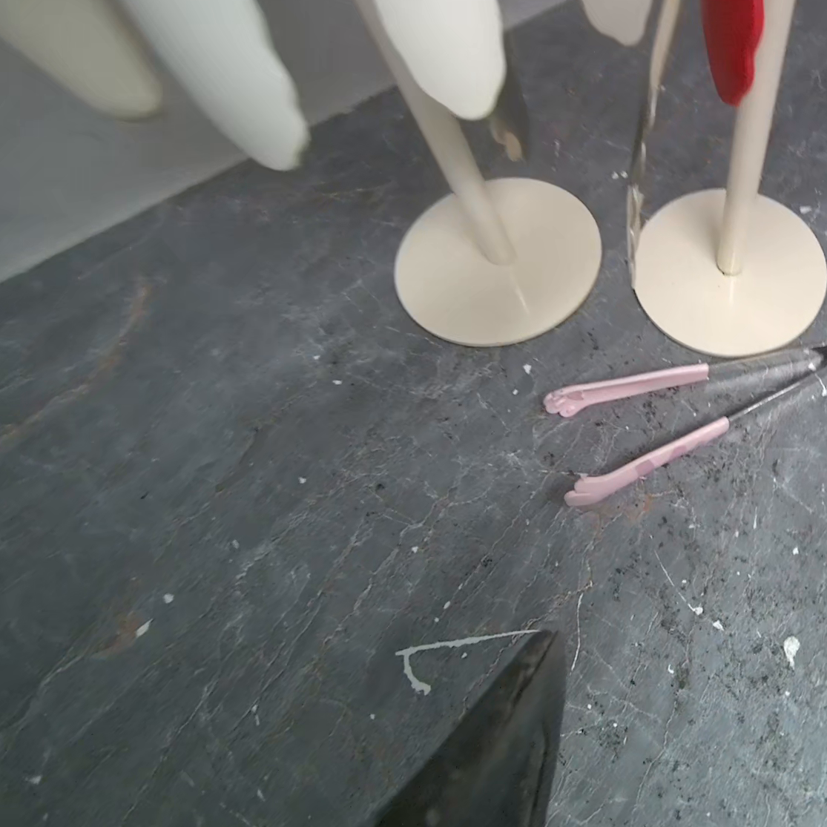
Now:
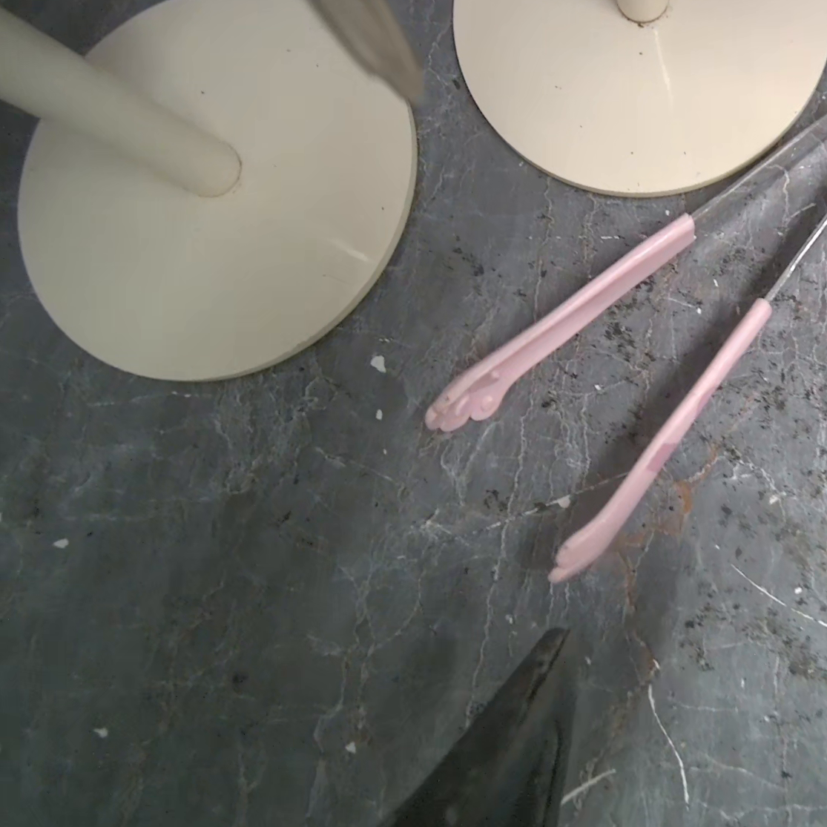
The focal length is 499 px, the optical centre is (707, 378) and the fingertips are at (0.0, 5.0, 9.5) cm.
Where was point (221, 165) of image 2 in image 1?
[505, 253]
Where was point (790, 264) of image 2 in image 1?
[748, 407]
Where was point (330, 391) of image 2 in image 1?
[498, 371]
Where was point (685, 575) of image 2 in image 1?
[628, 543]
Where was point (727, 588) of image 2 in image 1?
[647, 561]
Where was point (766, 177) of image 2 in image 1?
[755, 366]
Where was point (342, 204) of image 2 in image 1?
[546, 292]
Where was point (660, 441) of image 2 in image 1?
[646, 458]
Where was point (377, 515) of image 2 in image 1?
[489, 438]
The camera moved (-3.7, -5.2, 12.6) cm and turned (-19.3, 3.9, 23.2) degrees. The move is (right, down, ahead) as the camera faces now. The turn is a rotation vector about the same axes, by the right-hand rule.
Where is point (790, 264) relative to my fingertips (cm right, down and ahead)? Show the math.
Same point in image 1: (748, 407)
Lens distortion: small
With the camera's turn undone = (748, 407) rotated by (19.3, -3.9, -23.2) degrees = (689, 227)
Parallax in x = 689 − 790 = -101 px
Pixels from centre = 689 − 707 = -18 px
Depth = (focal length × move right − pixels from centre × move ahead) ÷ parallax = (499 × (-3.7) − (-18) × 12.6) ÷ (-101) = (-1846.3 − (-226.8)) ÷ (-101) = -1619.5 ÷ (-101) = 16.0 cm
Right of the camera ≈ 2.7 cm
Down from the camera ≈ -3.4 cm
Offset = (right, down, depth) − fingertips = (2.7, -3.4, 16.0) − (0.0, 5.0, 9.5) = (2.7, -8.4, 6.5) cm
Between the fingers? no
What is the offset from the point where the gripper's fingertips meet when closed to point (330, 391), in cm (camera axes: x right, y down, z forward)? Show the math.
Same point in image 1: (498, 371)
Lens distortion: small
With the camera's turn undone = (498, 371) rotated by (19.3, -3.9, -23.2) degrees = (430, 296)
Parallax in x = 430 − 330 = 100 px
Pixels from centre = 430 − 707 = -277 px
Depth = (focal length × move right − pixels from centre × move ahead) ÷ parallax = (499 × (-3.7) − (-277) × 12.6) ÷ 100 = (-1846.3 − (-3490.2)) ÷ 100 = 1643.9 ÷ 100 = 16.4 cm
Right of the camera = (x − centre x) × depth ÷ focal length = (330 − 707) × 16.4 ÷ 499 = -12.4 cm
Down from the camera = (y − centre y) × depth ÷ focal length = (391 − 378) × 16.4 ÷ 499 = 0.4 cm
Offset = (right, down, depth) − fingertips = (-12.4, 0.4, 16.4) − (0.0, 5.0, 9.5) = (-12.4, -4.6, 6.9) cm
Between the fingers? no
